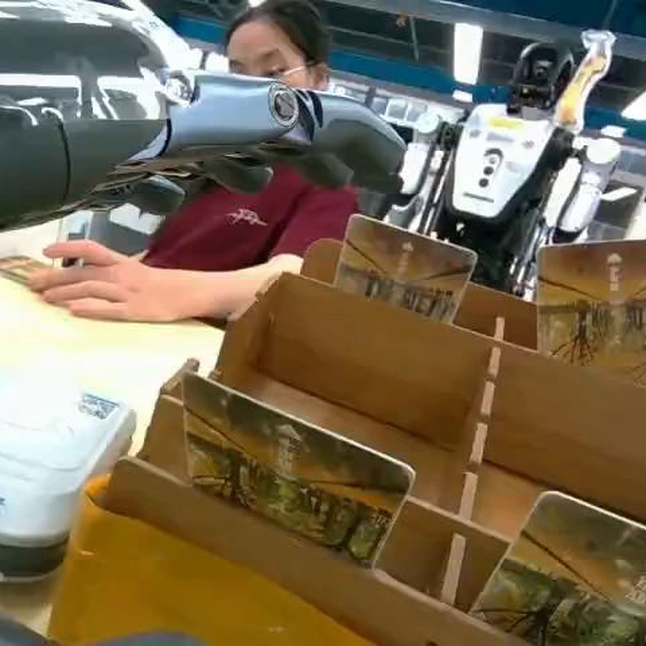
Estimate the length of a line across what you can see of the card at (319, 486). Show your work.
Physical size ~ 5.1 cm
Edges: (185, 427), (392, 518)
Apparent size = sqrt((392 - 185)**2 + (518 - 427)**2) = 226 px
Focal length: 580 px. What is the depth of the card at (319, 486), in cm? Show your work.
Depth = focal length * physical size / apparent size = 580 * 5.1 / 226 = 13.1 cm
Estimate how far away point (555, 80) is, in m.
1.751
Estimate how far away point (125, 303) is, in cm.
55.4
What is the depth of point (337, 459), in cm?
12.0
